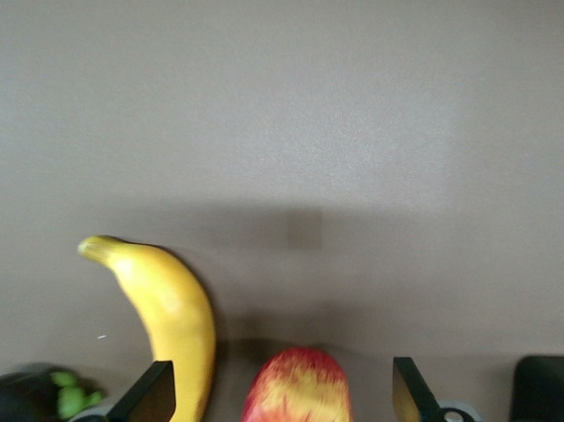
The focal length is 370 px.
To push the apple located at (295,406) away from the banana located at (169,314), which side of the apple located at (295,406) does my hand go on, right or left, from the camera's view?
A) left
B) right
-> A
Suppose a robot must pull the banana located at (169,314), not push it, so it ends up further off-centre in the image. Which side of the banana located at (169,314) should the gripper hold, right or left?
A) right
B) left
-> B
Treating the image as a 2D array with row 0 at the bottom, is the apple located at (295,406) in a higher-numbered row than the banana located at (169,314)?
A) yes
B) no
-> B
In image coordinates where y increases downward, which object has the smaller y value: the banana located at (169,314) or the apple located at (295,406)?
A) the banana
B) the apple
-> A
